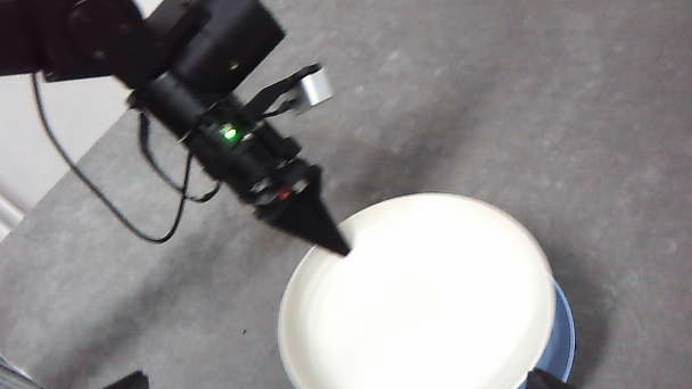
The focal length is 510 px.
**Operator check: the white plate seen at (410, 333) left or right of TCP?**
Right.

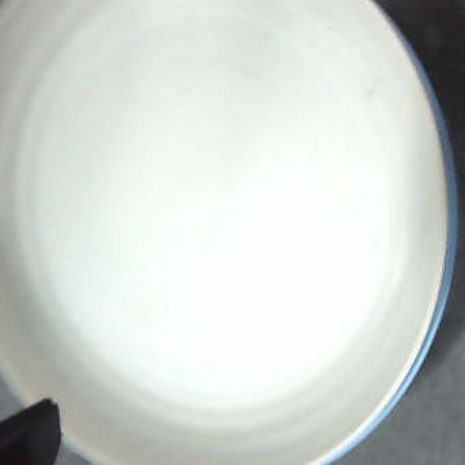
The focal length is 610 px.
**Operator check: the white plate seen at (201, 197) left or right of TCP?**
Left.

